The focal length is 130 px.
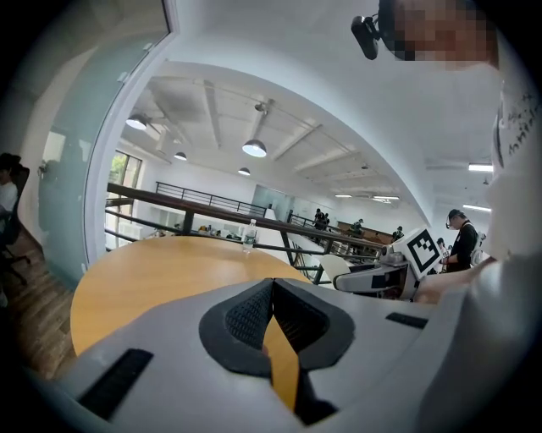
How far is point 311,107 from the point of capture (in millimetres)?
1016

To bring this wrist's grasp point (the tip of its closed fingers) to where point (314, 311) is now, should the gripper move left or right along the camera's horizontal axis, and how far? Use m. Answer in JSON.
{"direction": "right", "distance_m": 0.018}

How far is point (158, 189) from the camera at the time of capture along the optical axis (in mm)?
5087

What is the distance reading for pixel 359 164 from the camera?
13.300 ft

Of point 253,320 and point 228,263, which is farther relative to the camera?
point 228,263

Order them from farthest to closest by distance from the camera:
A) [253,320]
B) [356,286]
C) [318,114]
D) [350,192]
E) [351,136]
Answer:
[350,192]
[351,136]
[318,114]
[356,286]
[253,320]

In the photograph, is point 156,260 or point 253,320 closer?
point 253,320

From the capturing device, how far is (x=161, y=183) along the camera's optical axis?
16.520 feet

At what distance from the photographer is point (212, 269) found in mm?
531

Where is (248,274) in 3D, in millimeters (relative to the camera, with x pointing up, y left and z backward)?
(-289, 109, -581)

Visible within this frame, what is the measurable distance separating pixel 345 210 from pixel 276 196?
13.188 ft

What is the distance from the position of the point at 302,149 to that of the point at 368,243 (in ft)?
14.688

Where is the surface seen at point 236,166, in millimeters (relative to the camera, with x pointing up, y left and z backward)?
(2468, 1722, -6062)

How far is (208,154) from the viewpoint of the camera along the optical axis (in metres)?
5.608

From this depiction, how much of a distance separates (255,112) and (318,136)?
2113 millimetres

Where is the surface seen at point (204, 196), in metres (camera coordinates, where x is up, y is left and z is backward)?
(0.912, 3.269, -5.833)

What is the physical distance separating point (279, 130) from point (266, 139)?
86.6 cm

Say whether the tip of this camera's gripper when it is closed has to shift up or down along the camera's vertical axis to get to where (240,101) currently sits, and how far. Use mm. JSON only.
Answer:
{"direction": "up", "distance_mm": 3081}

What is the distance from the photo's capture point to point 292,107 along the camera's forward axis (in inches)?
42.66

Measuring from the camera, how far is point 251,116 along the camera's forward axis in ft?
10.976

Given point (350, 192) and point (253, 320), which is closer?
point (253, 320)

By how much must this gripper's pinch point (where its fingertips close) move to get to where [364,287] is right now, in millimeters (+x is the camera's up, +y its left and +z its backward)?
(-62, -140, -49)

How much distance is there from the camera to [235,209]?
21.024 ft

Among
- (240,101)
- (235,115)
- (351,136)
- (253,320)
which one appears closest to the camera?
(253,320)

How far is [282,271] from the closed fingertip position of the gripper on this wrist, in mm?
656

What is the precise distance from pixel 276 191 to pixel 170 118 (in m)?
5.793
